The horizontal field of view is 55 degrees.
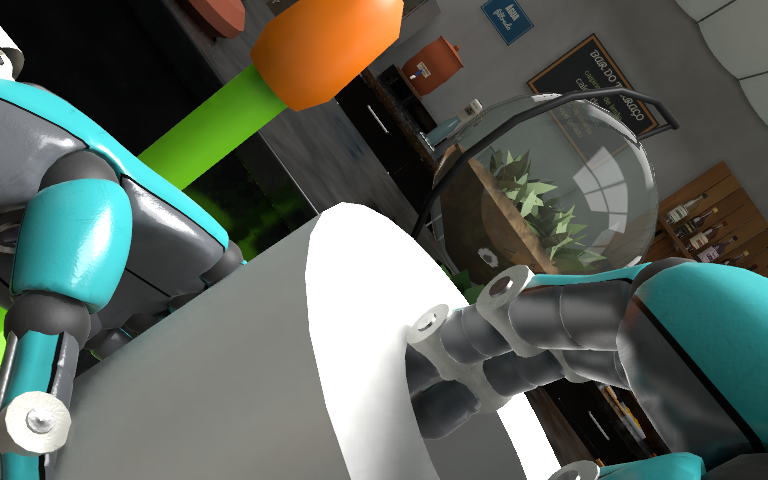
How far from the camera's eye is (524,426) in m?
0.154

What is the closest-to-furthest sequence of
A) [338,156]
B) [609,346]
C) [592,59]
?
[609,346] → [338,156] → [592,59]

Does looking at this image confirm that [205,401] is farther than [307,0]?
No

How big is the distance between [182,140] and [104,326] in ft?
0.488

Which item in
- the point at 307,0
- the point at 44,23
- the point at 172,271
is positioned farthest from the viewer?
the point at 44,23

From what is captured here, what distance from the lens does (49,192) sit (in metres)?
0.142

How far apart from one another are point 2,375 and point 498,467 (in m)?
0.092

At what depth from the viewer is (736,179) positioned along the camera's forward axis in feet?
14.734

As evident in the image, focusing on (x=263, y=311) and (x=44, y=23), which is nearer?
(x=263, y=311)

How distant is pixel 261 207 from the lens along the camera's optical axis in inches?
20.71

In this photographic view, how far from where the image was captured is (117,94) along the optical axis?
20.93 inches

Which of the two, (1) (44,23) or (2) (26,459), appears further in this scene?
(1) (44,23)

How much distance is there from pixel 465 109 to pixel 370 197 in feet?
12.277

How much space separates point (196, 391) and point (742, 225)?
194.84 inches

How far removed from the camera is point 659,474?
5.6 centimetres

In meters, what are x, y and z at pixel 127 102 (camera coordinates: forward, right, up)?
(0.531, -0.186, 0.100)

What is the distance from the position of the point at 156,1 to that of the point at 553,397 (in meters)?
4.019

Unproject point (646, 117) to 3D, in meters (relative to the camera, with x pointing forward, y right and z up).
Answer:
(4.519, 1.618, 0.755)

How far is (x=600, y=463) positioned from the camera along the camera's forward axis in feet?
9.371

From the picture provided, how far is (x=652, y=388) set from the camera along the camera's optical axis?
0.069 meters

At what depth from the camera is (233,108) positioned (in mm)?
309

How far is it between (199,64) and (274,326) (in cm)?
44.8

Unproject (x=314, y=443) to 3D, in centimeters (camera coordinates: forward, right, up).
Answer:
(9.2, -0.9, -2.6)
